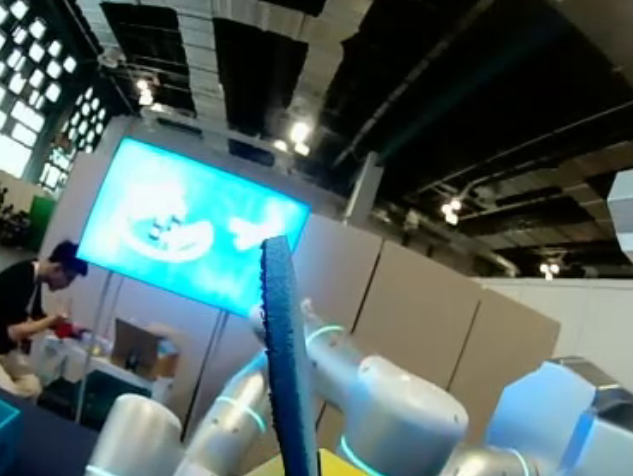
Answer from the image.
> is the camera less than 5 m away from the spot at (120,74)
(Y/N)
N
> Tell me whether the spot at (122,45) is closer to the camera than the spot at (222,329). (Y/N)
N
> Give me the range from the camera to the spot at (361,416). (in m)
approx. 0.35 m
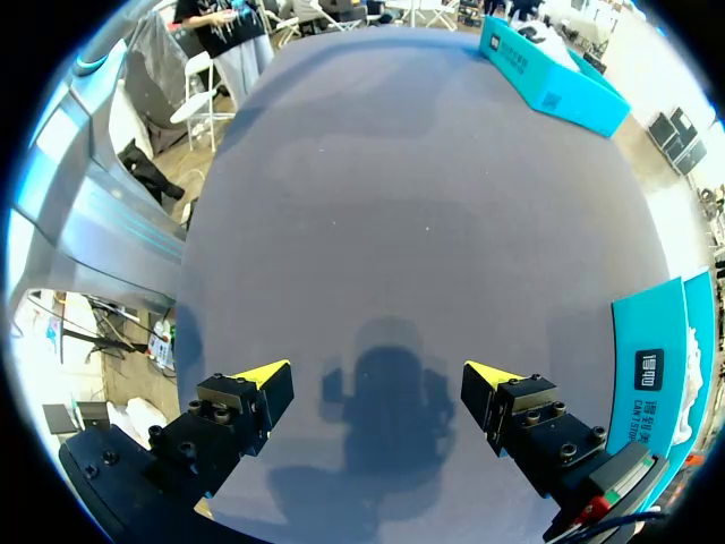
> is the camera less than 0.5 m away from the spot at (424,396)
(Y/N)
Y
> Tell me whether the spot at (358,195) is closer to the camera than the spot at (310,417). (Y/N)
N
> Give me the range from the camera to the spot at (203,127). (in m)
approx. 1.52 m
